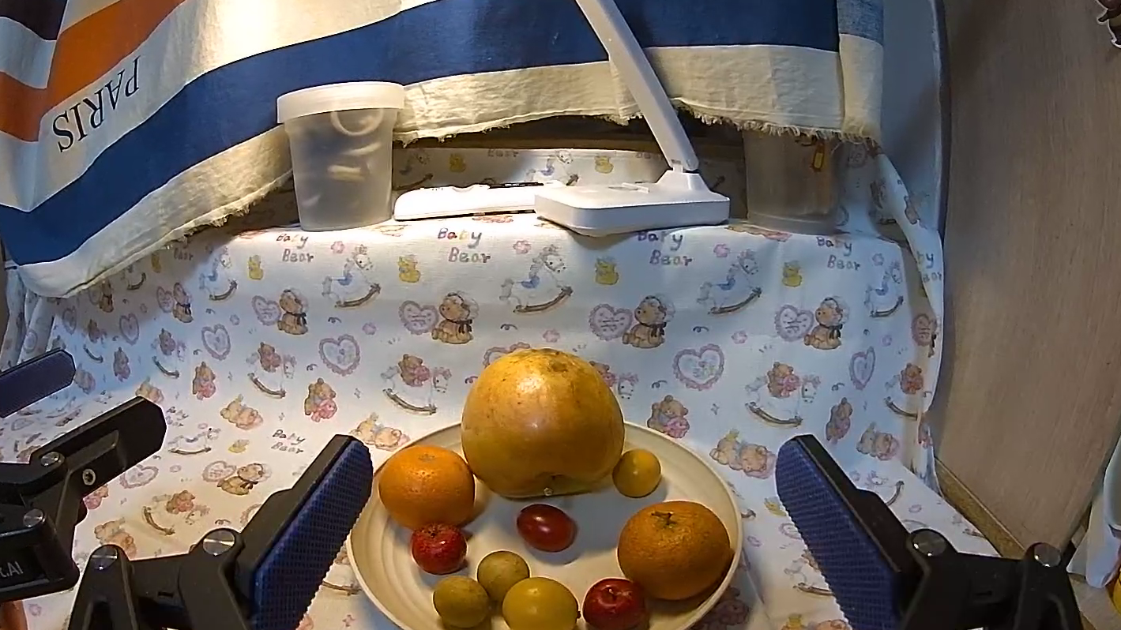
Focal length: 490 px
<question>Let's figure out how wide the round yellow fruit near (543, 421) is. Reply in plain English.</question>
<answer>Measured across, the round yellow fruit near (543, 421) comes to 3.2 in.</answer>
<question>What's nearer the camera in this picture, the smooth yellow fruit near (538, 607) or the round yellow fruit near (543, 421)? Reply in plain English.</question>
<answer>In this photo, of the smooth yellow fruit near (538, 607) and the round yellow fruit near (543, 421), the one closer to the camera is the smooth yellow fruit.</answer>
